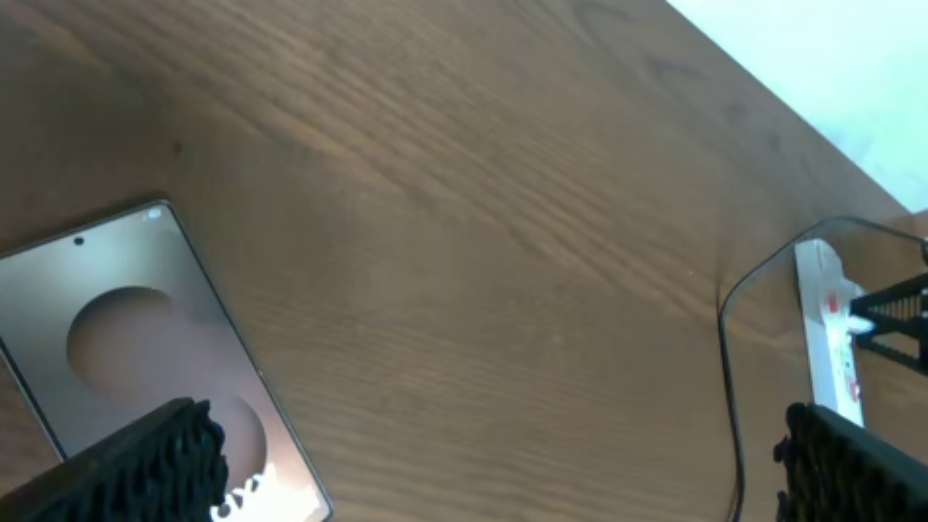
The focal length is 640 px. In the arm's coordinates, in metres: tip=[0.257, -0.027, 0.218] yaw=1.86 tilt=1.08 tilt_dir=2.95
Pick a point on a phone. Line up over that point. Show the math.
Phone: at (104, 313)
Going straight down, the gripper lands at: (133, 479)
Error right in the picture ≈ -0.027 m
Error up in the picture ≈ 0.060 m
Picture right, in the arm's axes = (cos(yaw), sin(yaw)) = (cos(1.86), sin(1.86)) = (-0.285, 0.958)
Picture up, in the arm's axes = (-sin(yaw), cos(yaw)) = (-0.958, -0.285)
Move = error right × picture right + error up × picture up = -0.027 × (-0.285, 0.958) + 0.060 × (-0.958, -0.285) = (-0.050, -0.043) m
New position = tip + move = (0.257, -0.027) + (-0.050, -0.043) = (0.207, -0.070) m
Distance to move = √((-0.050)² + (-0.043)²) = 0.066 m
Already lined up (within 0.02 m)? 0.066 ≥ 0.02, so no
